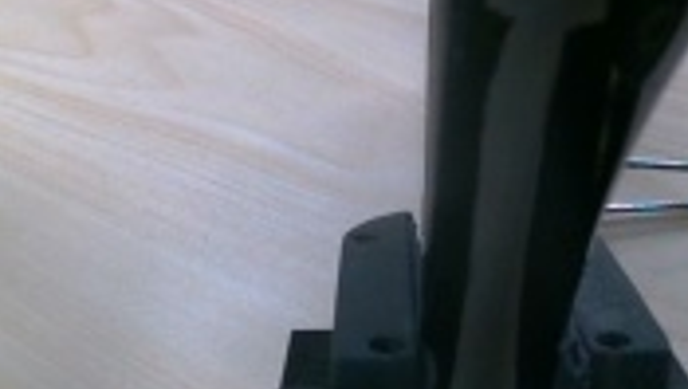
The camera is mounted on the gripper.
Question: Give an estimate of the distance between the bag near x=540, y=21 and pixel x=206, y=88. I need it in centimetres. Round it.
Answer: Approximately 22cm.

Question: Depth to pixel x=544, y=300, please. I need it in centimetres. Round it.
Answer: 7cm from the camera.

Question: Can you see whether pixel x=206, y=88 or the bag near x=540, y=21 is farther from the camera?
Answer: Pixel x=206, y=88 is further.

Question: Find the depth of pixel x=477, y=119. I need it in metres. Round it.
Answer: About 0.06m from the camera.

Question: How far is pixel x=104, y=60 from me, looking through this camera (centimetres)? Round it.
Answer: Around 28cm.

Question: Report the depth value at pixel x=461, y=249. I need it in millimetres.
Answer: Pixel x=461, y=249 sits about 71mm away.

